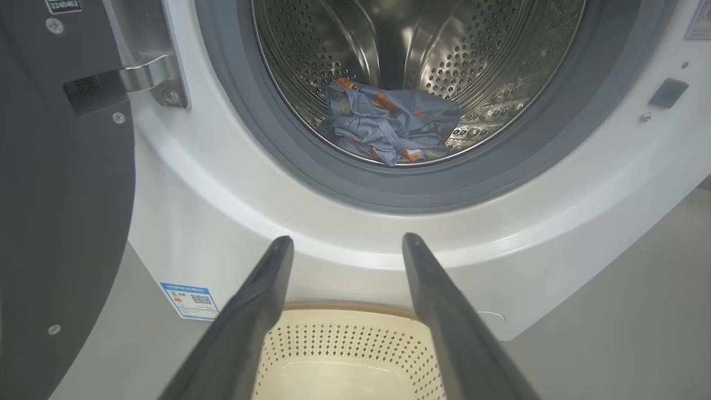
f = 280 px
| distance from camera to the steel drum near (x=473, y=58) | 47.9 centimeters |
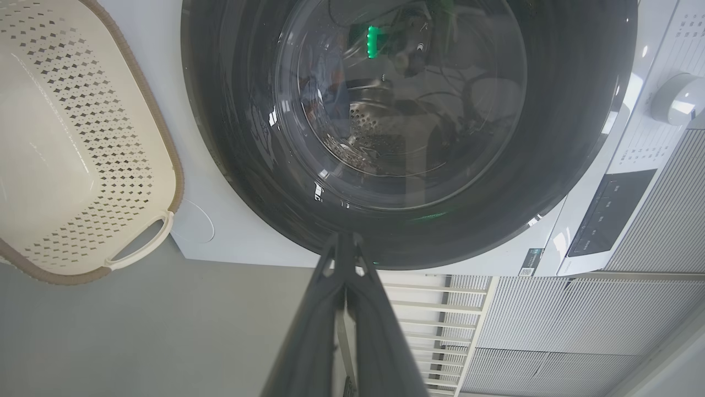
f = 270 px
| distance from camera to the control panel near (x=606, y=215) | 36.0 centimeters |
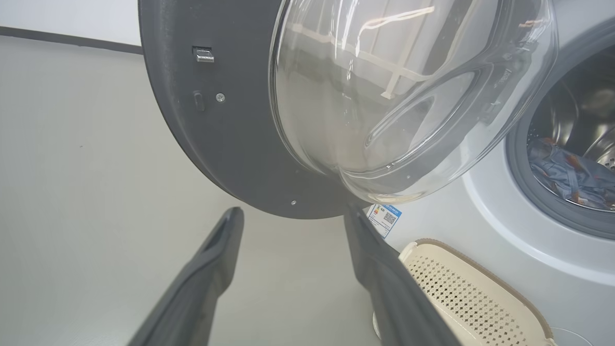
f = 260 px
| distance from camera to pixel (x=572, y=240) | 42.8 centimeters |
